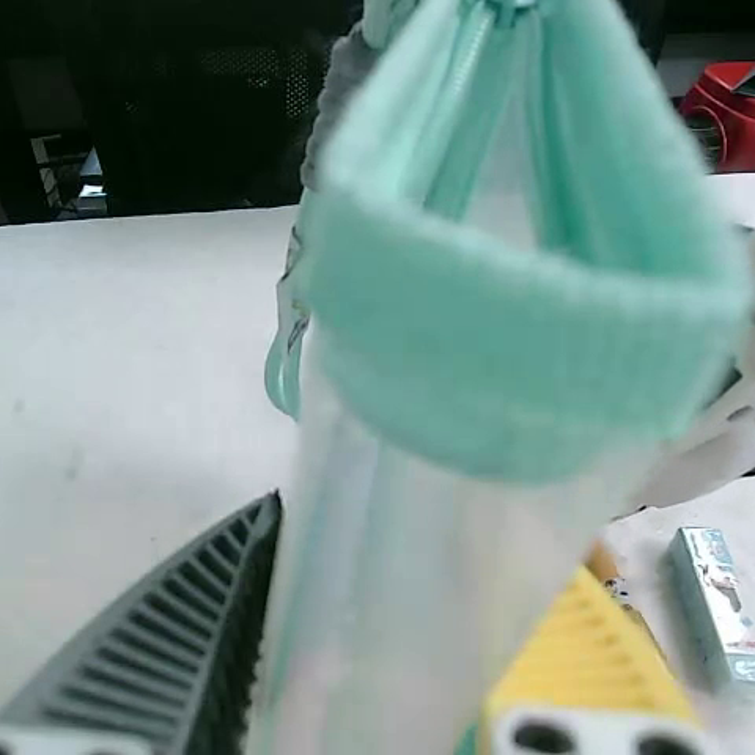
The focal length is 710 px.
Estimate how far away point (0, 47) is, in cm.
148.0
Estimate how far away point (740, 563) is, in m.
0.274
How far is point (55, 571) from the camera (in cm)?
26.5
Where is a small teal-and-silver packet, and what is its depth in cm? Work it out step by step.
Location: (721, 607)
Endpoints: (685, 527), (746, 683)
Span in pixels = √((746 − 685)² + (683 − 527)²) = 168 px
Real span ≈ 5.7 cm
Depth = focal length × real span / span in pixels = 710 × 5.7 / 168 = 24.1 cm
